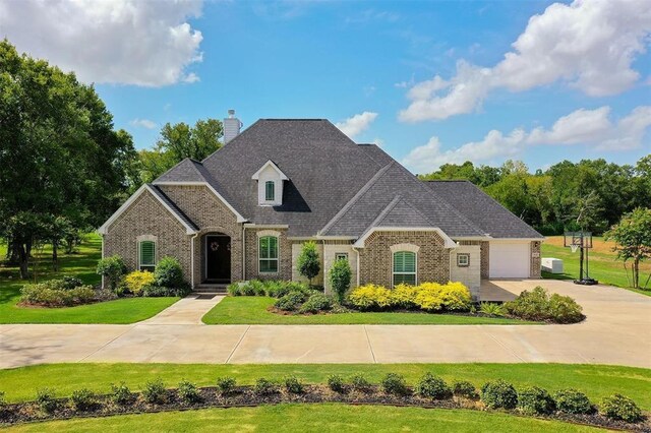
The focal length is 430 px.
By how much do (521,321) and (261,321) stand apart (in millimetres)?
9577

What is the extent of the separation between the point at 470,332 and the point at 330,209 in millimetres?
11055

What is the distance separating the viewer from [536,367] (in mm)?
10961

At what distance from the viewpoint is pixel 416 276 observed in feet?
60.4

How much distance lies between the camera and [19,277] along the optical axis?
2675 cm

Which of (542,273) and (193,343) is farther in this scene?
(542,273)

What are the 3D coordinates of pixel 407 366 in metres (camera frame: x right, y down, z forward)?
(2.11, 3.86, 10.96)

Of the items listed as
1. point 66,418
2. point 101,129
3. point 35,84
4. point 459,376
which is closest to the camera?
point 66,418

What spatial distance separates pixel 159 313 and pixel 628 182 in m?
87.8

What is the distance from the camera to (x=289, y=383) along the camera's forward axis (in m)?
9.13

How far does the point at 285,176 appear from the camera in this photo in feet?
78.0

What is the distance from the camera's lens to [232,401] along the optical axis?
877 centimetres

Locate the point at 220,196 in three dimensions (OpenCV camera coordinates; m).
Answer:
(-5.42, -1.02, 21.95)

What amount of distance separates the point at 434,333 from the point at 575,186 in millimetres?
77293

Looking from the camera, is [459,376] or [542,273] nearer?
[459,376]

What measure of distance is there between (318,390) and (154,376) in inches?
161

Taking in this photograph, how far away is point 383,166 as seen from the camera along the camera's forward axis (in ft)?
84.2

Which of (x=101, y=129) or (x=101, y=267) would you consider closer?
(x=101, y=267)

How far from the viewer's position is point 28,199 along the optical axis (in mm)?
25141

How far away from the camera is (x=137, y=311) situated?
55.6 ft

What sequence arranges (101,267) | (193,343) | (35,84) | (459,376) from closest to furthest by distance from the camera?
(459,376) < (193,343) < (101,267) < (35,84)

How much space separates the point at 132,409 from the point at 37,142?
23498mm

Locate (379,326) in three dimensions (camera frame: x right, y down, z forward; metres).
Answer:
(1.92, 3.89, 15.02)
